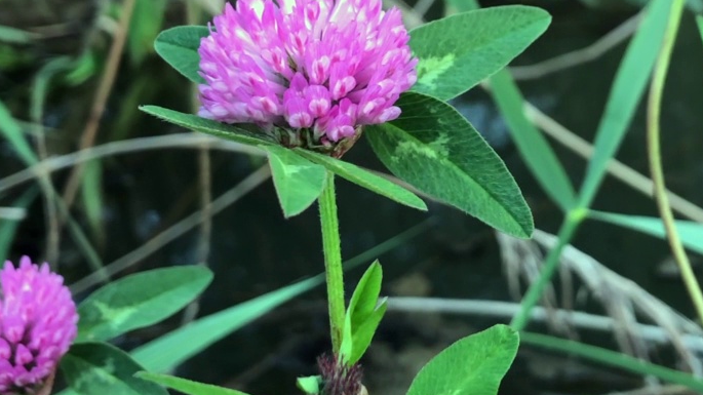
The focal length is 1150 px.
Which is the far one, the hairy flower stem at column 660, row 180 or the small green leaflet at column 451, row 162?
the hairy flower stem

